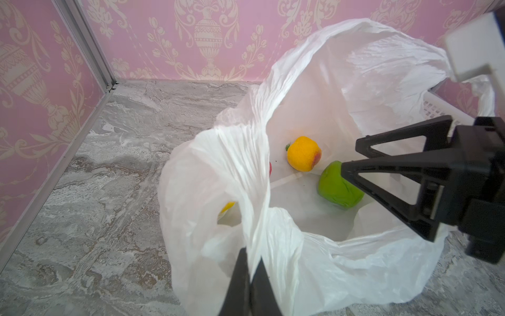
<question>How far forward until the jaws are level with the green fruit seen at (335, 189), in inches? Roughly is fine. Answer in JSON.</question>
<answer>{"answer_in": 7}</answer>
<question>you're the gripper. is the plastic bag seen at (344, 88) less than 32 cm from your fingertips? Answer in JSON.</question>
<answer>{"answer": true}</answer>
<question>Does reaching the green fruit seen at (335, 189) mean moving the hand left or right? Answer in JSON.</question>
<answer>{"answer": "right"}</answer>
